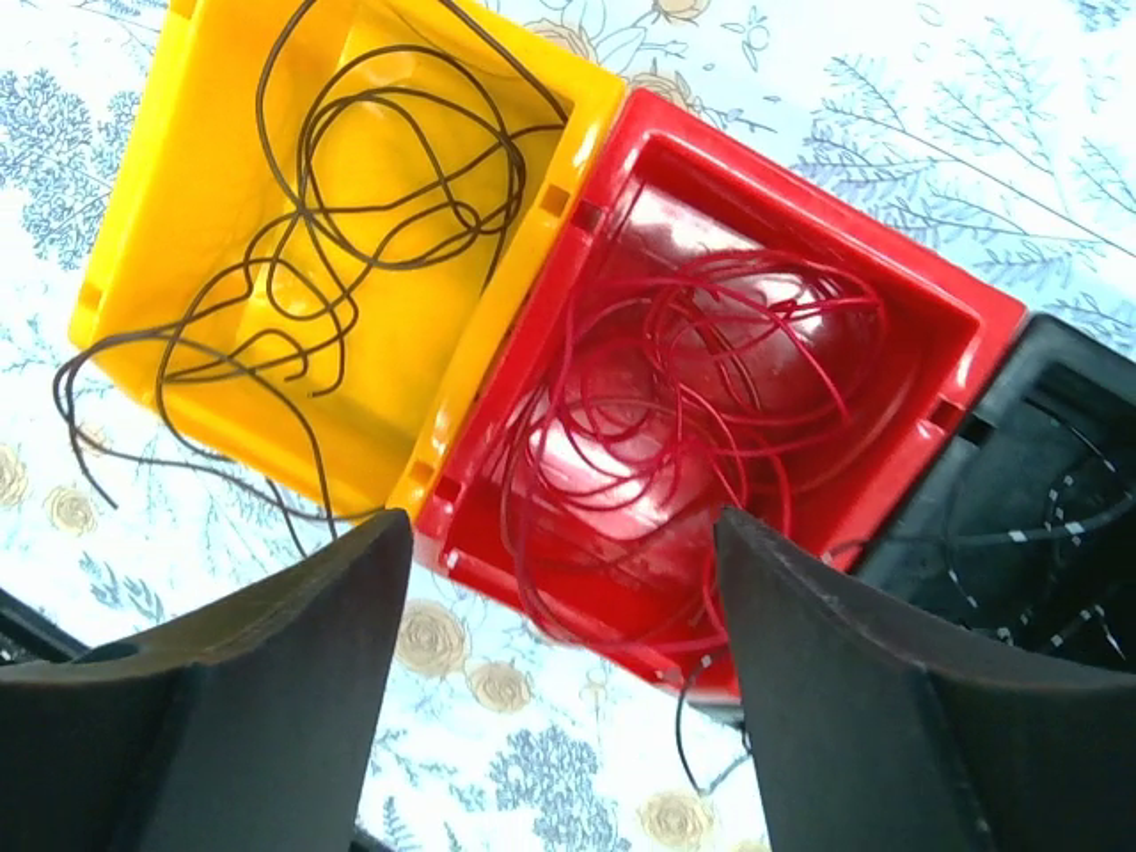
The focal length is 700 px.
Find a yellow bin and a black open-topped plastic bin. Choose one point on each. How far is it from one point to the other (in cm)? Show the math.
Yellow bin: pixel (384, 398), depth: about 28.3 cm
Black open-topped plastic bin: pixel (1023, 465), depth: about 26.4 cm
Difference across the image: about 25.0 cm
Depth difference = 28.3 - 26.4 = 1.9 cm
Distance = sqrt(difference across the image^2 + depth difference^2) = sqrt(25.0^2 + 1.9^2) = 25.1 cm
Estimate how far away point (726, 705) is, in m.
0.243
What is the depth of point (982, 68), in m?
0.235
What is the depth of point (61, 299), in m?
0.293
